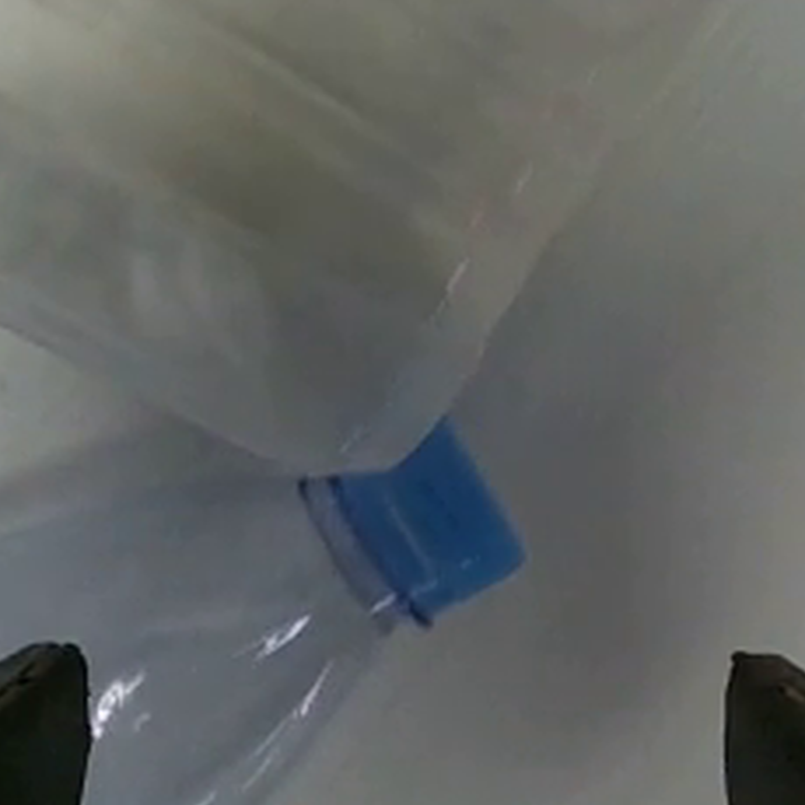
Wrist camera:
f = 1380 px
Operator: Suppose something hits the blue cap at x=432, y=530 on the side opposite the blue-capped bottle at x=232, y=600. Does the blue cap at x=432, y=530 move left or right in the image? Return JSON.
Robot: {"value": "left"}
Operator: If you cut the photo vertically between the blue-capped bottle at x=232, y=600 and the blue cap at x=432, y=530, would the blue cap at x=432, y=530 be on the left-hand piece? Return JSON.
Robot: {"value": "no"}
